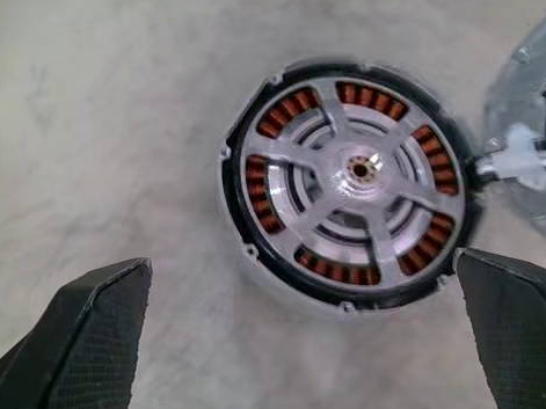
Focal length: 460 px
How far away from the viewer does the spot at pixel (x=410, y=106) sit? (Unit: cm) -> 17.1 centimetres.
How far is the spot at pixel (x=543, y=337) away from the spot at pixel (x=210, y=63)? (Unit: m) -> 0.168 metres.
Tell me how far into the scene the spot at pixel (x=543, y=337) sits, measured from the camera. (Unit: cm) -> 7.0 centimetres.
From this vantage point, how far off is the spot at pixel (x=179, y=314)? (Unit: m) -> 0.160 metres.
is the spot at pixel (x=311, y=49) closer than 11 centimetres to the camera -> Nope.
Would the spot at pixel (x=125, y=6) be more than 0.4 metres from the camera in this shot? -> Nope.
